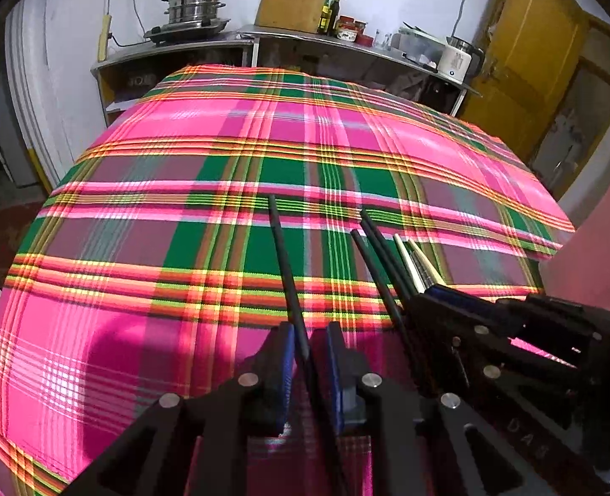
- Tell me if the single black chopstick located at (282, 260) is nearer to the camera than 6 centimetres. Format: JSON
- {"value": false}
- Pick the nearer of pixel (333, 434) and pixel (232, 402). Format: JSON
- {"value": "pixel (232, 402)"}
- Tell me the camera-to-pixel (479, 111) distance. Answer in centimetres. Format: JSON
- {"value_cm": 109.5}
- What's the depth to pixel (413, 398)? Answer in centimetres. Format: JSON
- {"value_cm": 6.6}
